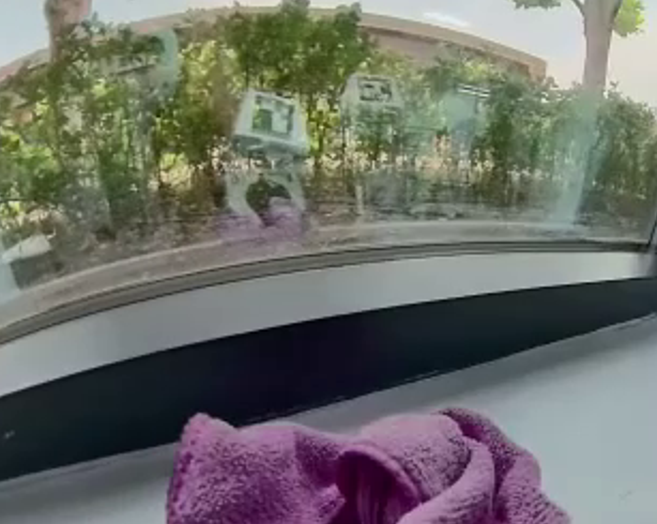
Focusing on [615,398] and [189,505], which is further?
[615,398]

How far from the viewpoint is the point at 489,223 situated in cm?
25.3

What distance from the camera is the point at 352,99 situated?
21.7cm

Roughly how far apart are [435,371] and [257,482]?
5.19 inches

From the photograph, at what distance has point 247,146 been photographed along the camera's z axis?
0.704ft

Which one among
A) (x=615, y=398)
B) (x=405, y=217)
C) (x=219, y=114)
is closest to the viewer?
(x=615, y=398)

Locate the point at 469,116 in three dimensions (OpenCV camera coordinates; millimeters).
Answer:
(96, -114, 230)

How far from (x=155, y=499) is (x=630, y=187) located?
0.47 metres

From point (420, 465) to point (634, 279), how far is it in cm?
26.2

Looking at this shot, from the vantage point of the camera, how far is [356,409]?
158 mm

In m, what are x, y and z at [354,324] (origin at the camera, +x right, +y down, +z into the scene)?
(0.012, 0.030, 0.157)

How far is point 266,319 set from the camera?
15.6 centimetres

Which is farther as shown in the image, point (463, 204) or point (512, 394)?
point (463, 204)

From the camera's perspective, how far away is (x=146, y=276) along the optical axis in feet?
0.71

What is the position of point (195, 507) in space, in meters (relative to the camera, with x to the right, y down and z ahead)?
(-0.038, 0.058, 0.068)

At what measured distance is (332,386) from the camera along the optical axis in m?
0.16

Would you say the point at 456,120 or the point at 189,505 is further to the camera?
the point at 456,120

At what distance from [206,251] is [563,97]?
0.30 meters

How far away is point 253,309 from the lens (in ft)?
0.55

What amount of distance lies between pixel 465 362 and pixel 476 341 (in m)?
0.02

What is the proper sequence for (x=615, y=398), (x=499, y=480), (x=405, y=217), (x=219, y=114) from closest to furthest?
(x=499, y=480) → (x=615, y=398) → (x=219, y=114) → (x=405, y=217)

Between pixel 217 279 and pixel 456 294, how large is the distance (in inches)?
5.65

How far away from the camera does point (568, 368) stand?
163mm
